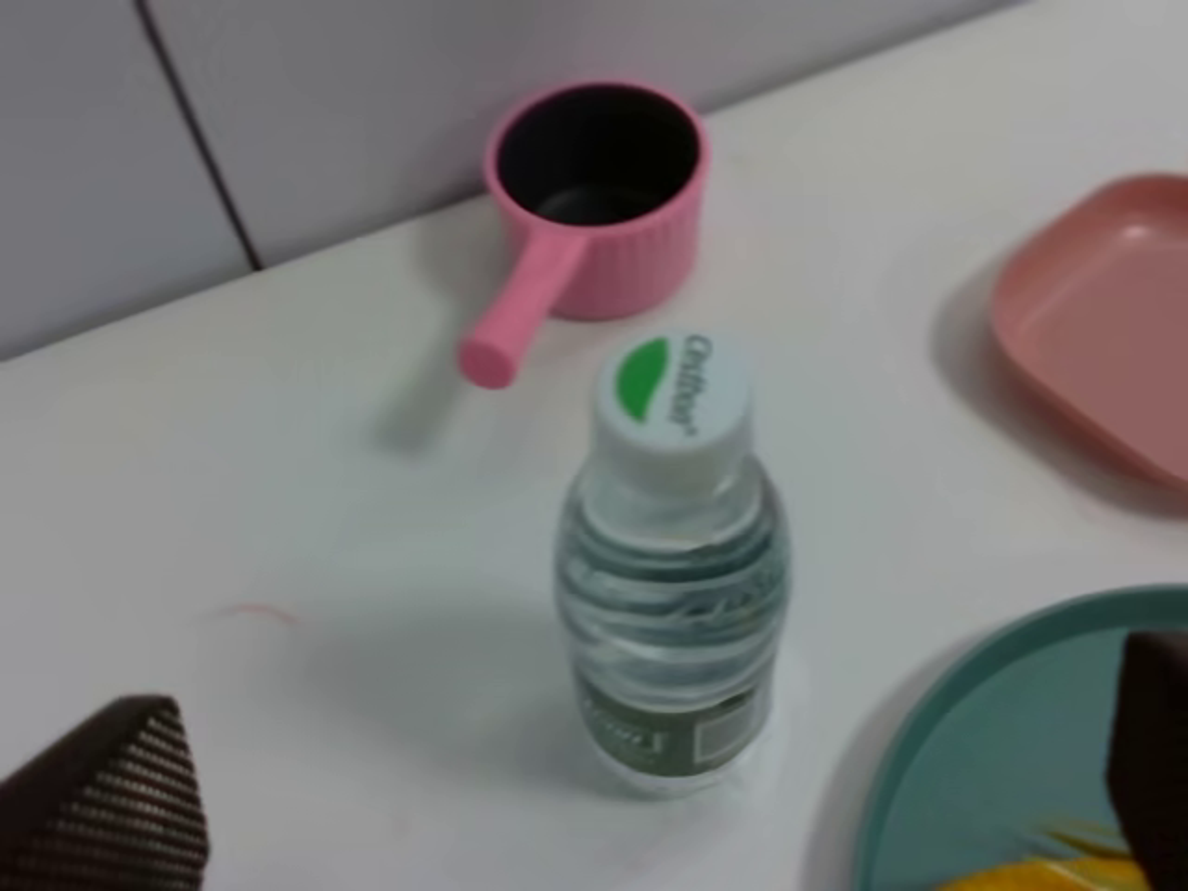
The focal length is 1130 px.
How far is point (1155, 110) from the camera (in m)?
0.54
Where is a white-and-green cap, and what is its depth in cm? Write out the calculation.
Pixel: (674, 390)
Opposite edges: (672, 333), (672, 494)
Apparent span = 494 − 333 = 161 px
Real span ≈ 3.9 cm
Depth = focal length × real span ÷ apparent span = 1130 × 3.9 ÷ 161 = 27.4 cm
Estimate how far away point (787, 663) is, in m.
0.39
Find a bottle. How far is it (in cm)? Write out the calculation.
Pixel: (674, 529)
Opposite edges: (555, 563), (787, 563)
Apparent span = 787 − 555 = 232 px
Real span ≈ 6.1 cm
Depth = focal length × real span ÷ apparent span = 1130 × 6.1 ÷ 232 = 29.7 cm
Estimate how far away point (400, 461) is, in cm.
46.1
